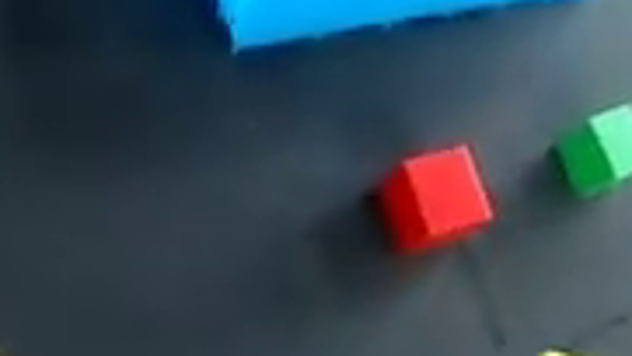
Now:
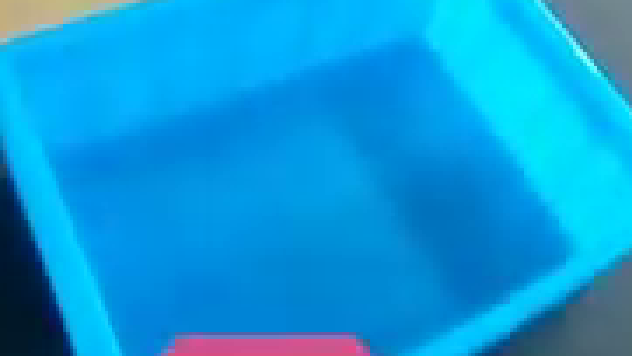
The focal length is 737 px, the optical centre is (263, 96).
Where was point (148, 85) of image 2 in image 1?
out of view
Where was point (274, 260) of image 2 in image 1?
out of view
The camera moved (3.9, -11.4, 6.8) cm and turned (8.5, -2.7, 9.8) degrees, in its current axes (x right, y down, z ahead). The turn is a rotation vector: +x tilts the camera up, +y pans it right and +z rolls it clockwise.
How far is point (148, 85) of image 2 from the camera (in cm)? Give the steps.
Match in image 1: out of view, so can't triangulate
Estimated depth ≈ 30.4 cm
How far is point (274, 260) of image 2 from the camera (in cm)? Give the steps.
Match in image 1: out of view, so can't triangulate
Estimated depth ≈ 29.6 cm
